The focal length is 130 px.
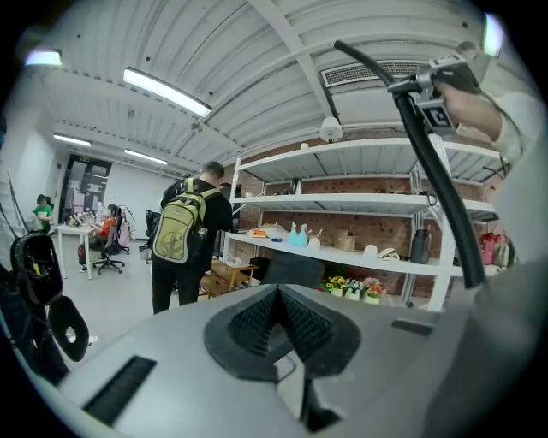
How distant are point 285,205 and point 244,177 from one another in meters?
1.455

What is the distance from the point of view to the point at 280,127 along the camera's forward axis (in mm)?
1992

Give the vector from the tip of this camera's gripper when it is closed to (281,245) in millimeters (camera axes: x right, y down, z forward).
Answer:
(37, 158, 978)

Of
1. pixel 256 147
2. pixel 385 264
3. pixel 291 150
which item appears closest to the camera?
pixel 385 264

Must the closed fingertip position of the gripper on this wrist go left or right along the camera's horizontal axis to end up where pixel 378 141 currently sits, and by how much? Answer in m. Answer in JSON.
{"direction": "right", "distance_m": 0.732}

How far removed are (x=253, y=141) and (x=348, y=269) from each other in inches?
113.05

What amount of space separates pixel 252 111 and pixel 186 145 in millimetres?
2131

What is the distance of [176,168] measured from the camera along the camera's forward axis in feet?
12.206

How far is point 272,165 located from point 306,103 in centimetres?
111.8

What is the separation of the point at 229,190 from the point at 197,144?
1.961 meters

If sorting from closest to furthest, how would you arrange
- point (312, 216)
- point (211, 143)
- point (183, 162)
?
point (312, 216), point (211, 143), point (183, 162)

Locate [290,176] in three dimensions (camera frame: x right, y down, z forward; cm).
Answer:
(19.9, -59.4, 169.9)

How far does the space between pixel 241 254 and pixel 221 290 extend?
42.70 inches

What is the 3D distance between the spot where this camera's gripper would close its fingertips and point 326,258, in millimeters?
857

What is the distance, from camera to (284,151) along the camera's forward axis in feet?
6.597

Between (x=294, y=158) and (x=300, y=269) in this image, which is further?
(x=294, y=158)

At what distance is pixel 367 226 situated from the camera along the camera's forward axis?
1257 mm

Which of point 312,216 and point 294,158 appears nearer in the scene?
point 294,158

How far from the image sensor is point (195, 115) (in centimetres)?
172.8

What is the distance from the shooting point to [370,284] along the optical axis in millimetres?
885

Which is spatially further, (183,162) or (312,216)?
(183,162)

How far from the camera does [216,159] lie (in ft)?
11.319

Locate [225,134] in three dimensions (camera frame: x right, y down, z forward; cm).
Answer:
(-105.3, -179.7, 232.4)

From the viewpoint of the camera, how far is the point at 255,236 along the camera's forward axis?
1363 millimetres

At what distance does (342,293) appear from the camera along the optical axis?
3.211ft

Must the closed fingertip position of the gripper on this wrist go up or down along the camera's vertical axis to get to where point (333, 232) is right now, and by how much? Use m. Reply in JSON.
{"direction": "down", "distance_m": 0.089}

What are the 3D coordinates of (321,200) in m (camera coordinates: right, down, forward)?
(0.339, -0.148, 0.931)
